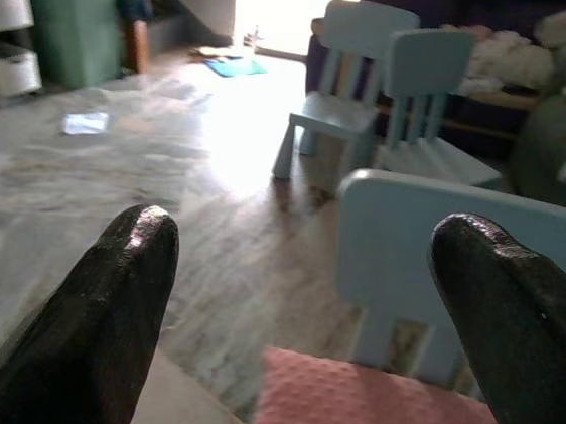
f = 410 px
The picture puts the point at x=127, y=278 at a depth of 71 millimeters.
The depth of the point at x=429, y=421 is 459 millimeters.
Comparing how far the point at x=311, y=384 and the point at x=439, y=101 are from the camera, the nearer is the point at x=311, y=384.
Between the point at x=402, y=386 and the point at x=267, y=241, the object deeper in the scene is the point at x=267, y=241.
